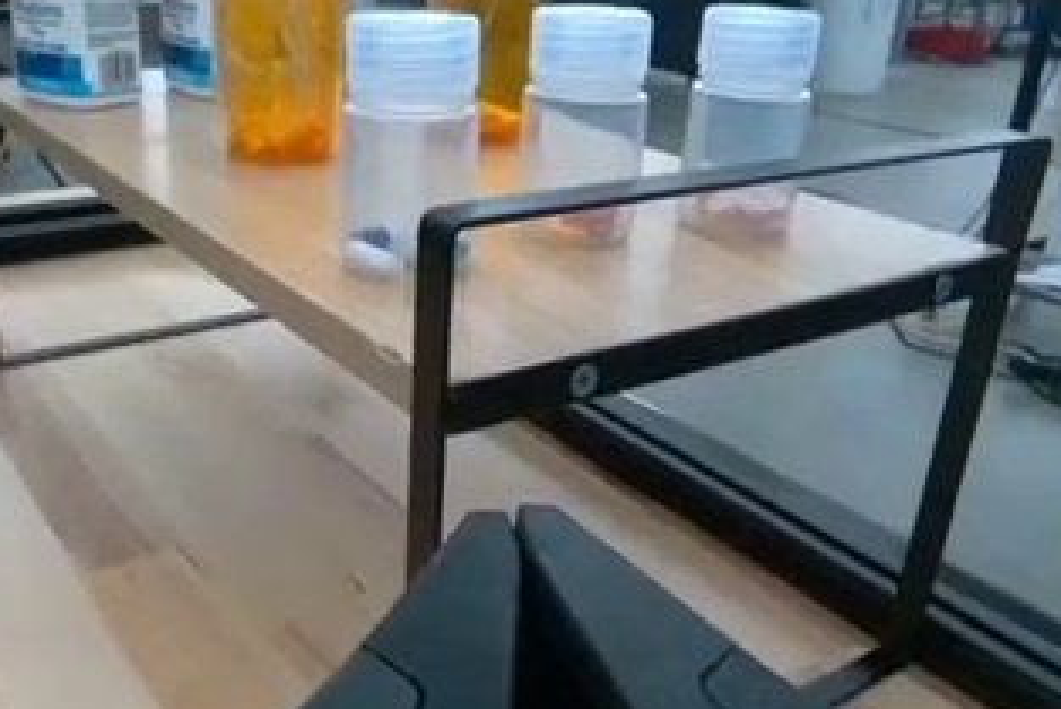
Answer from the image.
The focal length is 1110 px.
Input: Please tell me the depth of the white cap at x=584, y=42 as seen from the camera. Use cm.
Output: 29.2 cm
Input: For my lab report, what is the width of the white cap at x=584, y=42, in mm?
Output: 32 mm
